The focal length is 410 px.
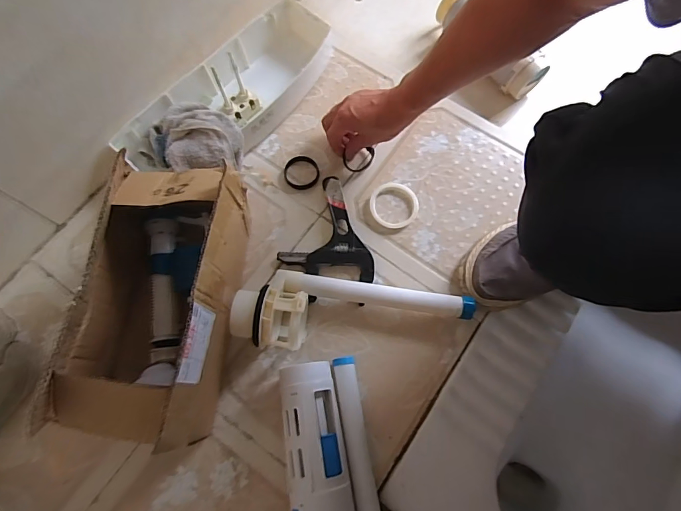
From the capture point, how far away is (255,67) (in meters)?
0.69

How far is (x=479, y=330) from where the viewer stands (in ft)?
1.86

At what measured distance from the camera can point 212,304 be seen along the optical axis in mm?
441

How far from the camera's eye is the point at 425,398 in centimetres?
54.0

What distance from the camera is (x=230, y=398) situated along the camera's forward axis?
21.06 inches

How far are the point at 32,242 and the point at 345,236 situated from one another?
1.465 feet

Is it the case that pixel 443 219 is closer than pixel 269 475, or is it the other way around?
pixel 269 475

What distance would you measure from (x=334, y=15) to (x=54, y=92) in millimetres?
500

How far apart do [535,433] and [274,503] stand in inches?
17.15

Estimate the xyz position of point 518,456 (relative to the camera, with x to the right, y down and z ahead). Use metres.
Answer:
(0.287, 0.324, 0.654)

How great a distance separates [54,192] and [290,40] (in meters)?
0.43

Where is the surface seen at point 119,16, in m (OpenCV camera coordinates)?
(-0.271, -0.292, 0.498)

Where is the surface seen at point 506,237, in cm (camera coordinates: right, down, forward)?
(23.3, -2.6, 57.1)

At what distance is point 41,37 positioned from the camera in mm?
433

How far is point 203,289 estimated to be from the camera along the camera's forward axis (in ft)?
1.37

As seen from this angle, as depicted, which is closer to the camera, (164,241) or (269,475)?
(269,475)

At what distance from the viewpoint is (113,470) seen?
0.50 meters

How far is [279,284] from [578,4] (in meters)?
0.42

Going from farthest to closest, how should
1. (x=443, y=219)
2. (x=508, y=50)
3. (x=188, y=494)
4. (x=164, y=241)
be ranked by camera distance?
(x=443, y=219)
(x=164, y=241)
(x=188, y=494)
(x=508, y=50)

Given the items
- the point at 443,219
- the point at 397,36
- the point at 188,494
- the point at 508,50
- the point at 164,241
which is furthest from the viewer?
the point at 397,36

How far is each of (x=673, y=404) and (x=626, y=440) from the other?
0.297ft

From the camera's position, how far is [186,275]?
0.55m
